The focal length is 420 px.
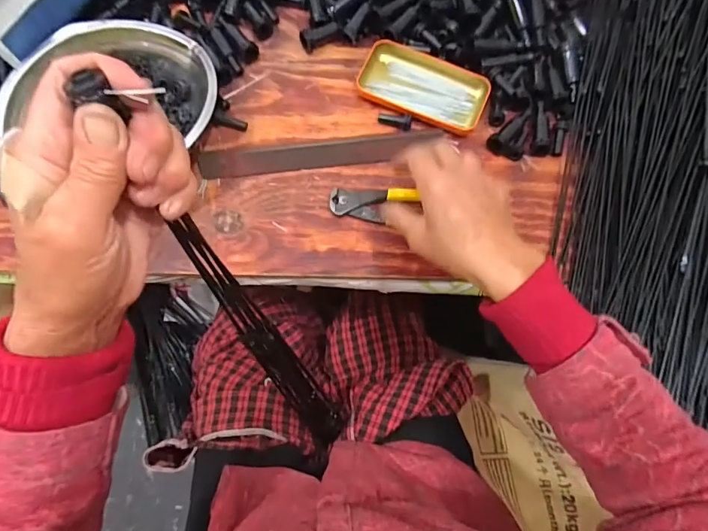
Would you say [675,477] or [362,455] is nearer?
[675,477]

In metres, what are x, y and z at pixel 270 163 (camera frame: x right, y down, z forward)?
(-0.092, -0.112, 0.468)

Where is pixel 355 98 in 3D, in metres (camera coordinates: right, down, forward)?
(0.001, -0.199, 0.506)

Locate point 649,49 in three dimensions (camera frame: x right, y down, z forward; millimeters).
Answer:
(342, -250, 498)

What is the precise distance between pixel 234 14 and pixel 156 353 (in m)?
0.856

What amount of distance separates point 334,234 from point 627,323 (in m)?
0.309

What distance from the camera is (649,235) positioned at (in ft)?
1.455

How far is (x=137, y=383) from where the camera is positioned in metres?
1.069

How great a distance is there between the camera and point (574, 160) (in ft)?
1.584

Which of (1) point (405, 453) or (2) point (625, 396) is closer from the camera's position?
(2) point (625, 396)

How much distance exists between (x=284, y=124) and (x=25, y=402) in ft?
1.223

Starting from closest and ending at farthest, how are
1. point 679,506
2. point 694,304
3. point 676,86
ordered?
point 679,506 < point 694,304 < point 676,86

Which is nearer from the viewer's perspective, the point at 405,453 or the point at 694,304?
the point at 694,304

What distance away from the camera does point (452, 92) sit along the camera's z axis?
1.686 ft

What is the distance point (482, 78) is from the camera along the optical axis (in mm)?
498

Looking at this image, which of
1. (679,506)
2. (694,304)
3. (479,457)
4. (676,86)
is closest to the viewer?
(679,506)

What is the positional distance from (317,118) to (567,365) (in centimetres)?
36.9

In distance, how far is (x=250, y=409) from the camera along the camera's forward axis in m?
0.560

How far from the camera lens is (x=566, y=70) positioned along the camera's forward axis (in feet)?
1.644

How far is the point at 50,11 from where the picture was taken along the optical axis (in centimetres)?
43.4

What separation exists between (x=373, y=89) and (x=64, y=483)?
46.5 cm

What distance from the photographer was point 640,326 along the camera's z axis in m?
0.423

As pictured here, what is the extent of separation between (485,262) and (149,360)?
1.023 m
